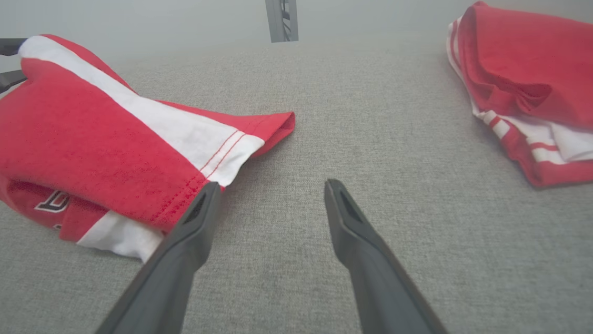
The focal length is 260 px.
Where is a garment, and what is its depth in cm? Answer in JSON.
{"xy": [101, 156], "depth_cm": 12.8}
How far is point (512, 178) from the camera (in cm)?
14.3
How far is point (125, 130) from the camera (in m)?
0.134
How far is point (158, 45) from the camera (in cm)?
69.9
